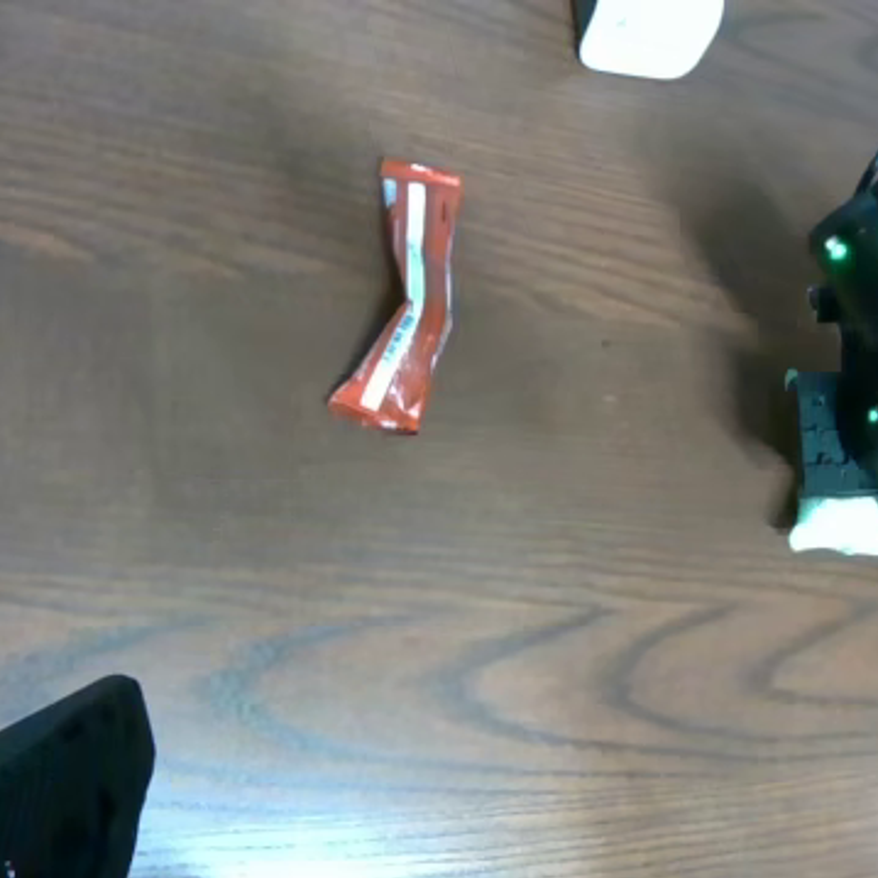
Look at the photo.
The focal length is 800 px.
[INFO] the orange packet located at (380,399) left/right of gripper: left
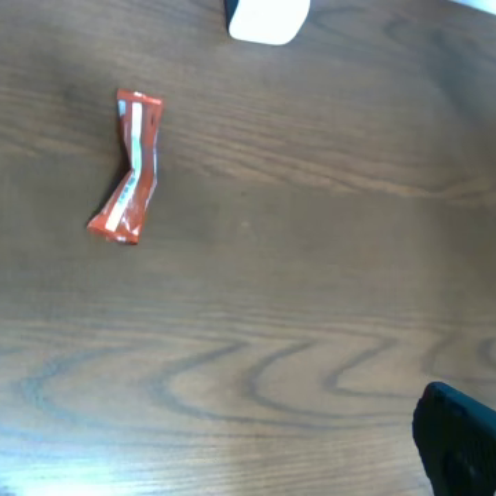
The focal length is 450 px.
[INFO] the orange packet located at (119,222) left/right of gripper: left
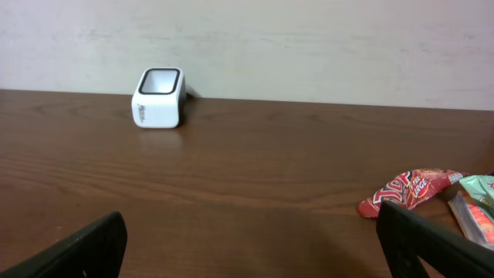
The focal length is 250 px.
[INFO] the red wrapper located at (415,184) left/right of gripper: right
